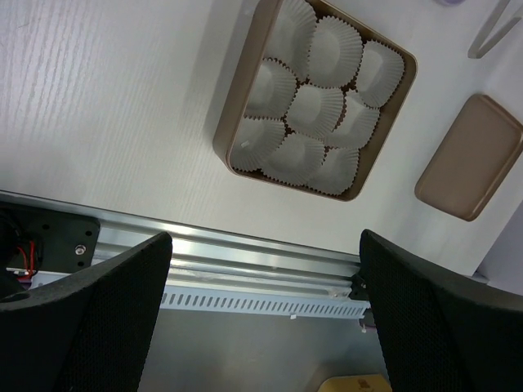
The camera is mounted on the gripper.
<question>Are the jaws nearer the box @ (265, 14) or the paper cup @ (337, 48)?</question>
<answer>the box</answer>
